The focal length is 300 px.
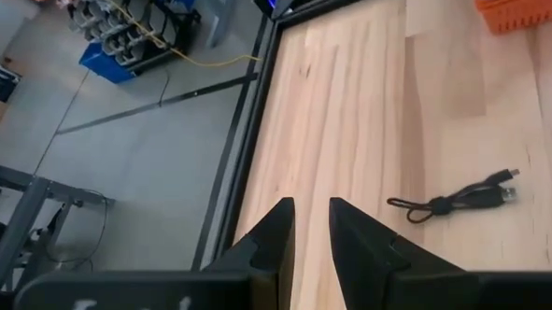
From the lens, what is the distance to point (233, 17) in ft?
8.91

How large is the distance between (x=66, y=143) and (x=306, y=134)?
4.19 metres

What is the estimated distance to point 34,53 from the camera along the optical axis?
5.41 metres

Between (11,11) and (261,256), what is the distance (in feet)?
23.95

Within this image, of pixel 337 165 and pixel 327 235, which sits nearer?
pixel 327 235

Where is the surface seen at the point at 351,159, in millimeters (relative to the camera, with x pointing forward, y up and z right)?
(408, -6, 103)

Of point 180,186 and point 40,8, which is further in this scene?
point 40,8

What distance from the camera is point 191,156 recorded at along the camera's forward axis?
2.18 meters

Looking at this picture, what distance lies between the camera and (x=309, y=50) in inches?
21.85

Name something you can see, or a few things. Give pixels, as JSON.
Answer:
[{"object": "small black cable", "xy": [457, 204]}]

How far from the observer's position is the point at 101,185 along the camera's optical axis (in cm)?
278.3

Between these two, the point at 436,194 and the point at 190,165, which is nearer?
the point at 436,194

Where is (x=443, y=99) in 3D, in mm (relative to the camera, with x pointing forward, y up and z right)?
(366, 69, 207)

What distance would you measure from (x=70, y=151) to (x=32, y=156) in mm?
840

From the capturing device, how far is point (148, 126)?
2766 millimetres

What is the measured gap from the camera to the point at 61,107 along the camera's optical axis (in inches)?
162.12

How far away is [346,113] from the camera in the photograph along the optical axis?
44.5cm

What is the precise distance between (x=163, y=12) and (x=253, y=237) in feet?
10.46
